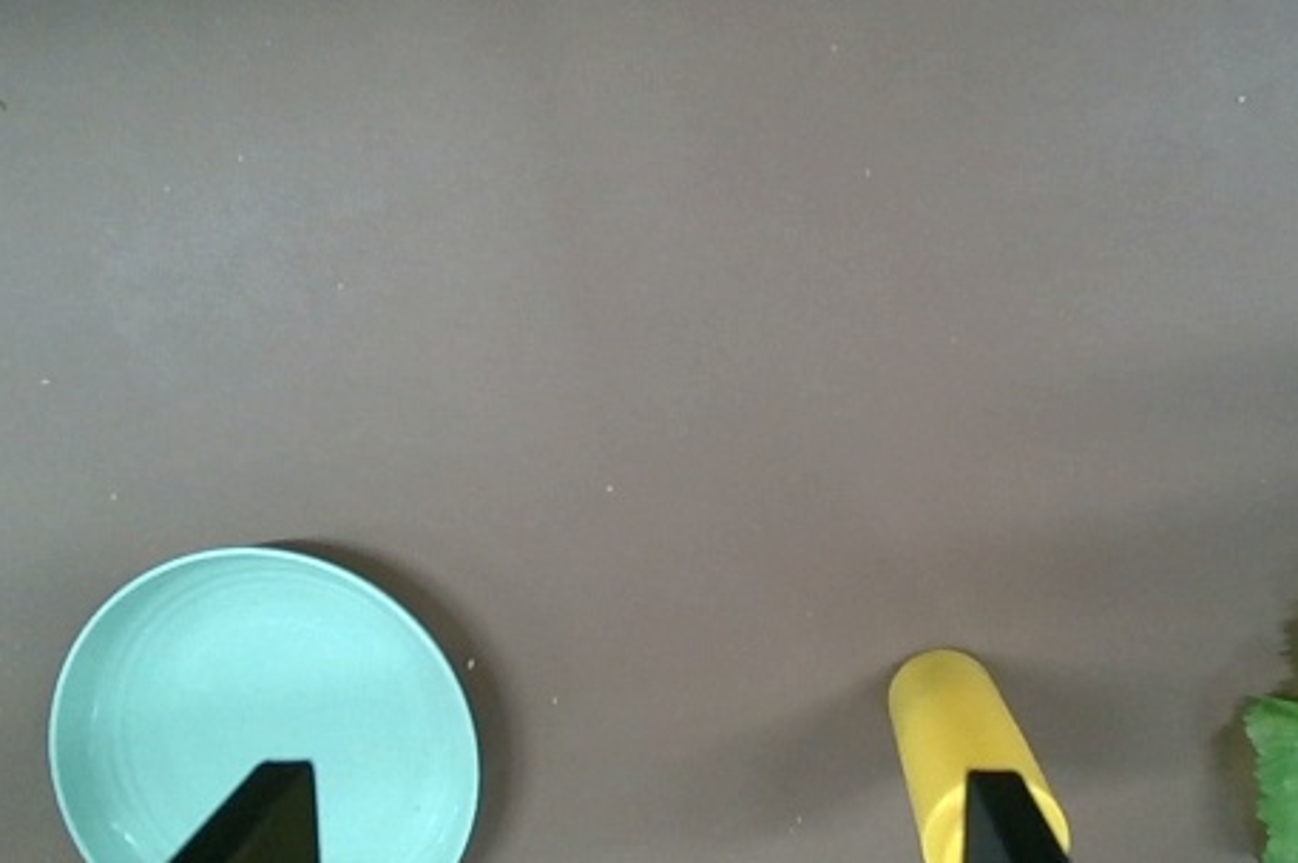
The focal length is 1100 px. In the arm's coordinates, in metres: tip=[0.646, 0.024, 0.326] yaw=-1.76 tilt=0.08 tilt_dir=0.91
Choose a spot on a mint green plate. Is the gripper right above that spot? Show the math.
Mint green plate: at (234, 660)
Going straight down, the gripper lands at: (745, 469)
Offset right in the image ≈ -0.237 m
Offset up in the image ≈ -0.088 m
Image right, in the arm's axes = (cos(yaw), sin(yaw)) = (cos(-1.76), sin(-1.76)) = (-0.188, -0.982)
Image up, in the arm's axes = (-sin(yaw), cos(yaw)) = (0.982, -0.188)
Move = offset right × image right + offset up × image up = -0.237 × (-0.188, -0.982) + (-0.088) × (0.982, -0.188) = (-0.042, 0.249) m
New position = tip + move = (0.646, 0.024) + (-0.042, 0.249) = (0.604, 0.273) m
Length of the move = √((-0.042)² + 0.249²) = 0.253 m
Lined up (within 0.02 m)? 0.253 ≥ 0.02, so no
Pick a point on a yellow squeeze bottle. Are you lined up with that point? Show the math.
Yellow squeeze bottle: at (952, 722)
Going straight down, the gripper lands at: (745, 469)
Offset right in the image ≈ 0.082 m
Offset up in the image ≈ -0.086 m
Image right, in the arm's axes = (cos(yaw), sin(yaw)) = (cos(-1.76), sin(-1.76)) = (-0.188, -0.982)
Image up, in the arm's axes = (-sin(yaw), cos(yaw)) = (0.982, -0.188)
Move = offset right × image right + offset up × image up = 0.082 × (-0.188, -0.982) + (-0.086) × (0.982, -0.188) = (-0.100, -0.064) m
New position = tip + move = (0.646, 0.024) + (-0.100, -0.064) = (0.546, -0.040) m
Length of the move = √((-0.100)² + (-0.064)²) = 0.119 m
Lined up (within 0.02 m)? 0.119 ≥ 0.02, so no
